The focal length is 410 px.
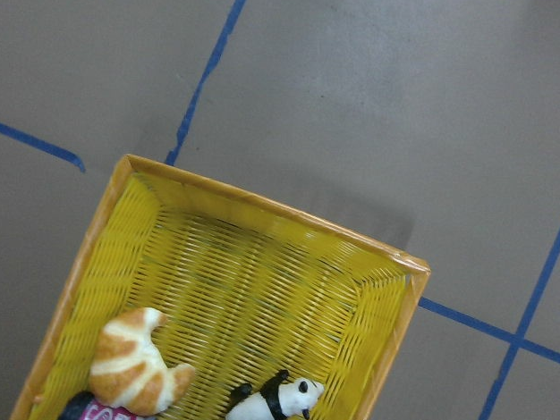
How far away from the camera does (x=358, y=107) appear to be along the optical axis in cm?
42.4

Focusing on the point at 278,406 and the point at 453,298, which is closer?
the point at 278,406

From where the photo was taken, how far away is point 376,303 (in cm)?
38.9

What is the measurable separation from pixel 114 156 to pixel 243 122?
136 mm

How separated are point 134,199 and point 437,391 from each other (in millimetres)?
358

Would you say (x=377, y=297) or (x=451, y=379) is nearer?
(x=377, y=297)

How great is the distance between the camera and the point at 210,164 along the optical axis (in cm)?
42.1

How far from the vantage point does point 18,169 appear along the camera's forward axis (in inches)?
16.47

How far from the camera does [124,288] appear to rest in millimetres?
403

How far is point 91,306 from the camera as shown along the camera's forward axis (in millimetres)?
370

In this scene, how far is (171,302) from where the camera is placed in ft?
1.34

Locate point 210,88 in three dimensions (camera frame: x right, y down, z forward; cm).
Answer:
(-7.1, -12.4, 42.2)

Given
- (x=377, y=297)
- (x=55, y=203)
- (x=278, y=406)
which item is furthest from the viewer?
(x=55, y=203)

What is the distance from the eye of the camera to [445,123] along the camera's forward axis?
1.395 feet

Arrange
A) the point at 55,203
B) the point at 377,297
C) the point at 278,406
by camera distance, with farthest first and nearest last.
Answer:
1. the point at 55,203
2. the point at 377,297
3. the point at 278,406

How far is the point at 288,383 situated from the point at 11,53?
43.3 centimetres

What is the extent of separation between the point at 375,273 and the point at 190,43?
294 millimetres

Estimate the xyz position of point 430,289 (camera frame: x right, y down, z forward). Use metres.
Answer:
(0.155, 0.082, 0.425)

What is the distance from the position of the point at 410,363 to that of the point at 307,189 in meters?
0.21

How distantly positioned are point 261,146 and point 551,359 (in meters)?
0.38

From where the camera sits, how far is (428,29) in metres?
0.42

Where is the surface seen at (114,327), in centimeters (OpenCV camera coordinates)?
(-14.7, 10.5, 36.9)

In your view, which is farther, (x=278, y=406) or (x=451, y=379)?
(x=451, y=379)
